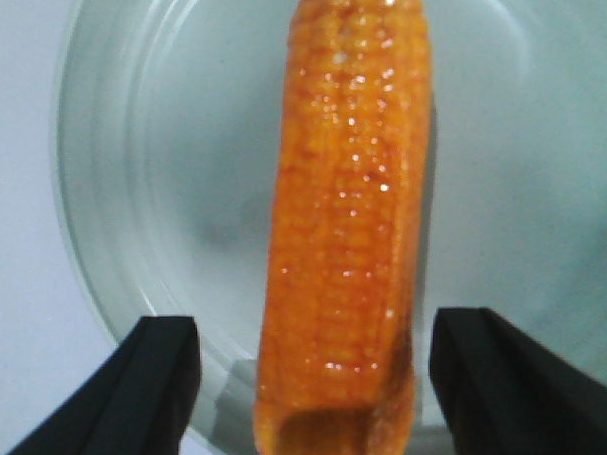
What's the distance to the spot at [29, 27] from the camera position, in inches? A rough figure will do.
about 8 in
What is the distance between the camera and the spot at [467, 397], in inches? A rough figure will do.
about 4 in
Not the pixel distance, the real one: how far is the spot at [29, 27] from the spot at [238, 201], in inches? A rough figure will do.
about 4 in
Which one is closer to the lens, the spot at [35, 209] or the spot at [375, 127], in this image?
the spot at [375, 127]
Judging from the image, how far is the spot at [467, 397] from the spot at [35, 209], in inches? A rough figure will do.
about 7 in
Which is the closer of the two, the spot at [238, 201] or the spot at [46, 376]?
the spot at [238, 201]
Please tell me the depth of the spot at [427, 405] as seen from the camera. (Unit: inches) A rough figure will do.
about 6 in
